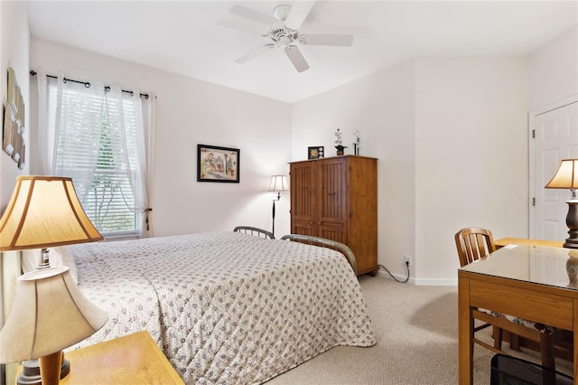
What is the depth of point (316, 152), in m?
4.496
